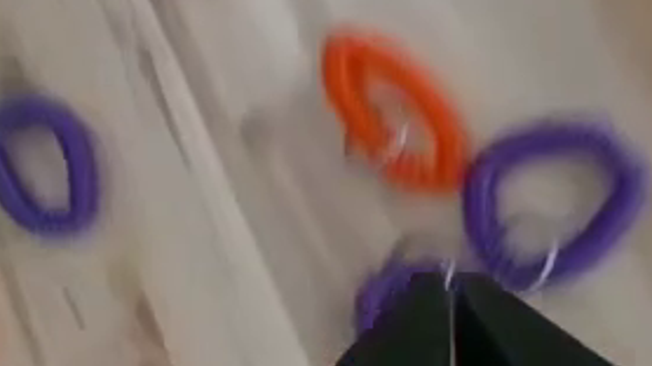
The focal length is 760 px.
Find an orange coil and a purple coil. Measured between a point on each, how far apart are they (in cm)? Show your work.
Orange coil: pixel (392, 111), depth ≈ 24.8 cm
Purple coil: pixel (554, 205), depth ≈ 23.0 cm
Difference across the image ≈ 5.7 cm
Depth difference = 24.8 − 23.0 = 1.8 cm
Distance = √(difference across the image² + depth difference²) = √(5.7² + 1.8²) = 6.0 cm
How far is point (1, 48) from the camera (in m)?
0.296
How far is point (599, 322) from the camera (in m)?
0.220
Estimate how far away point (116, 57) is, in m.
0.281
